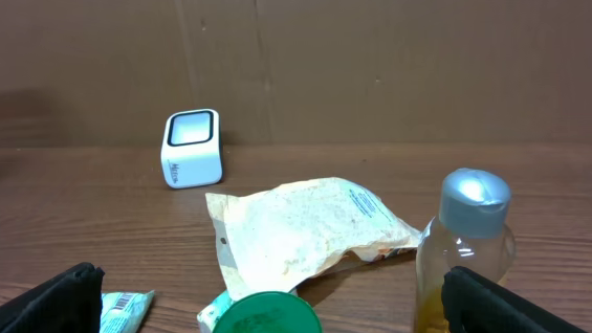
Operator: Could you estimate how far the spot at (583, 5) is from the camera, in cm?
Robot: 47.3 cm
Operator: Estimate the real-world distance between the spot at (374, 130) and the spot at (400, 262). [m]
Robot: 0.304 m
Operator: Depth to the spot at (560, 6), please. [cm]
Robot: 47.8 cm
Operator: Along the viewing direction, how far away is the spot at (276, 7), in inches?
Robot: 21.3 in
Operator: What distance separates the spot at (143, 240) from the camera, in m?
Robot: 0.415 m
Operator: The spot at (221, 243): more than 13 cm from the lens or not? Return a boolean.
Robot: true
